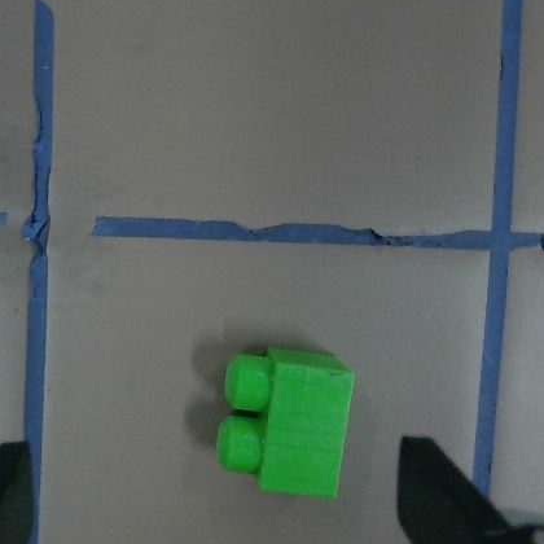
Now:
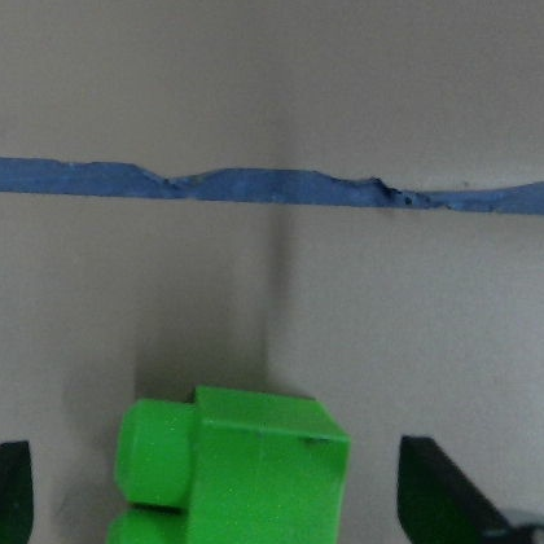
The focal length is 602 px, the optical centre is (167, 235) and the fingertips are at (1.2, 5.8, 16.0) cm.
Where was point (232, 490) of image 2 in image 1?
[291, 400]
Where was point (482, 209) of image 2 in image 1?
[432, 246]
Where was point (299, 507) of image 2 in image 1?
[327, 408]
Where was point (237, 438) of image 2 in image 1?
[294, 372]
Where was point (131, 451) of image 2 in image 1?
[238, 380]
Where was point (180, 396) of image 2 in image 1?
[259, 353]
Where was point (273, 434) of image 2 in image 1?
[314, 370]
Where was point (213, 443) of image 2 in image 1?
[281, 375]
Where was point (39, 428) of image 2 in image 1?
[177, 371]
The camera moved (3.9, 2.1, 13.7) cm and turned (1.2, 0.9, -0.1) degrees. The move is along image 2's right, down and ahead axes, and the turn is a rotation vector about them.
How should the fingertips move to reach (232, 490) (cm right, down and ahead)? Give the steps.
Match in image 1: (291, 400)
Lens distortion: small
Without the rotation = (291, 400) rotated by (-1.2, -0.9, 0.1) degrees = (282, 413)
Parallax in y = 413 - 490 = -77 px
Pixels from centre = 413 - 235 = 178 px
Depth = (focal length * move down - pixels from centre * move ahead) / parallax = (602 * 2.1 - 178 * 13.7) / (-77) = (1264.2 - 2438.6) / (-77) = -1174.4 / (-77) = 15.3 cm
Right of the camera = (x - centre x) * depth / focal length = (232 - 167) * 15.3 / 602 = 1.7 cm
Down from the camera = (y - centre y) * depth / focal length = (490 - 235) * 15.3 / 602 = 6.5 cm
From the fingertips = (right, down, depth) - fingertips = (1.7, 6.5, 15.3) - (1.2, 5.8, 16.0) = (0.5, 0.7, -0.7) cm
Between the fingers? yes
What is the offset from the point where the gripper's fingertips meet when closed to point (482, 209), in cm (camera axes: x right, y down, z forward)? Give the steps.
Match in image 1: (432, 246)
Lens distortion: small
Without the rotation = (432, 246) rotated by (-1.2, -0.9, 0.1) degrees = (421, 259)
Parallax in x = 421 - 482 = -61 px
Pixels from centre = 421 - 167 = 254 px
Depth = (focal length * move right - pixels from centre * move ahead) / parallax = (602 * 3.9 - 254 * 13.7) / (-61) = (2347.8 - 3479.8) / (-61) = -1132 / (-61) = 18.6 cm
Right of the camera = (x - centre x) * depth / focal length = (482 - 167) * 18.6 / 602 = 9.7 cm
Down from the camera = (y - centre y) * depth / focal length = (209 - 235) * 18.6 / 602 = -0.8 cm
From the fingertips = (right, down, depth) - fingertips = (9.7, -0.8, 18.6) - (1.2, 5.8, 16.0) = (8.5, -6.6, 2.6) cm
Between the fingers? no
